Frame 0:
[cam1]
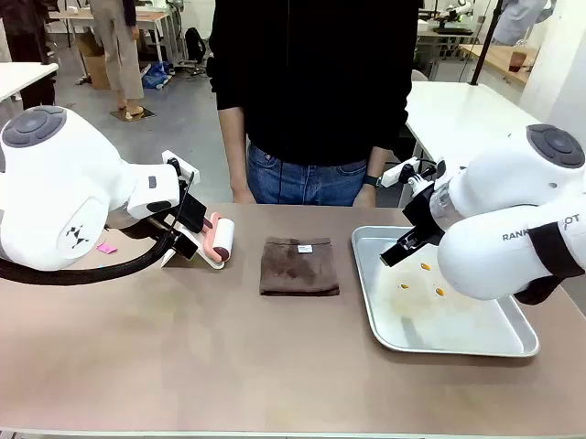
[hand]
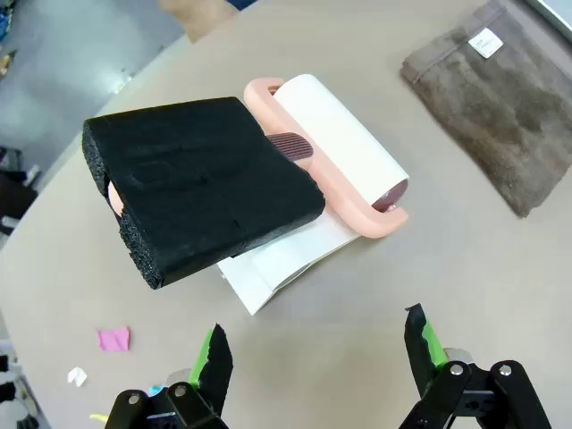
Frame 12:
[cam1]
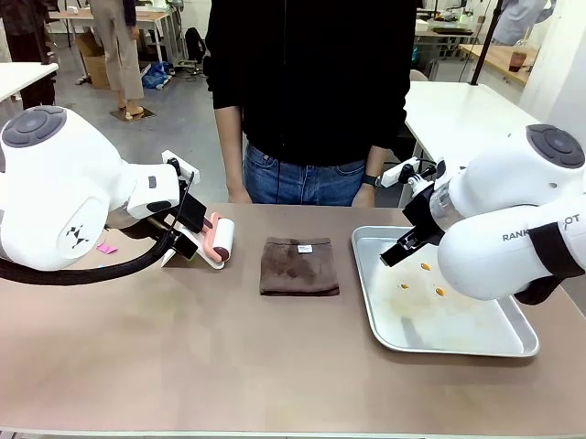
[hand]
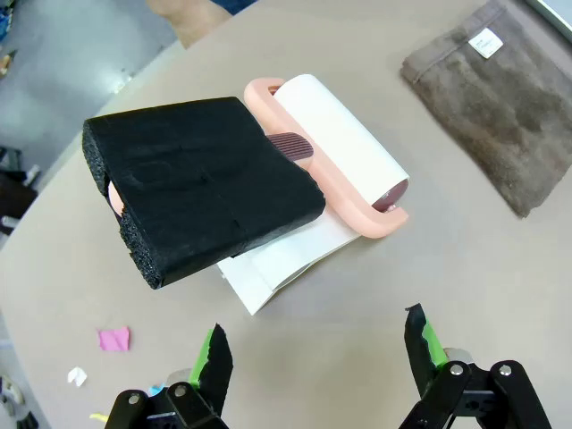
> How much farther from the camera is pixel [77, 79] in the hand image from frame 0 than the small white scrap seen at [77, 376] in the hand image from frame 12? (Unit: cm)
109.5
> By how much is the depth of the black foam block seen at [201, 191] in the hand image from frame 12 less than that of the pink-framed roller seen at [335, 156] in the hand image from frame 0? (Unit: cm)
7.1
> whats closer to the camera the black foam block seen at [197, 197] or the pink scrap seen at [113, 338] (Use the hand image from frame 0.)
black foam block
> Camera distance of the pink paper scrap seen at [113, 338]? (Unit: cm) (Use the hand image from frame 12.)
26.4
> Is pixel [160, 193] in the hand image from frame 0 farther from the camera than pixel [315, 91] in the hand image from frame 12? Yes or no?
no
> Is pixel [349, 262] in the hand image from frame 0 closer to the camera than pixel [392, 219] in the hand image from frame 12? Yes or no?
no
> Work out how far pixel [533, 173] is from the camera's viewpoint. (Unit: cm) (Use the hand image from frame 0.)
20.7
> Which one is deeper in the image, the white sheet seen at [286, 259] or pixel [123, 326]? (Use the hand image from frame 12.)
pixel [123, 326]
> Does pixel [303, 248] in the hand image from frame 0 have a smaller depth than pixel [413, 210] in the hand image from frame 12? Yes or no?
yes
